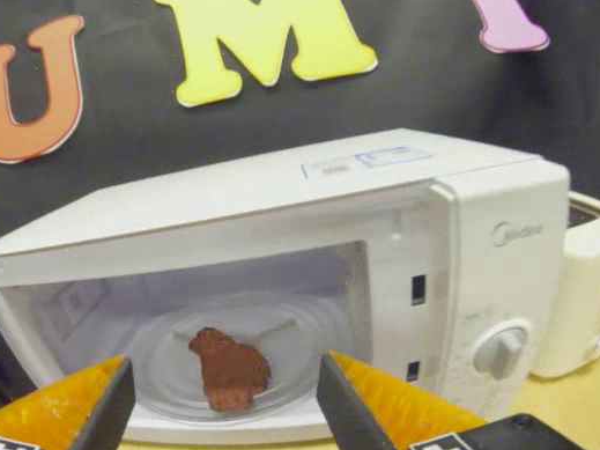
[request] From this vantage point, how far off is point (0, 105)?
[reply] 20.8 in
[request] Determine whether point (354, 428) or point (404, 256) is closer to the camera.
[reply] point (354, 428)
[request] Distance between point (189, 378) and point (404, 256) please
[reply] 10.3 in
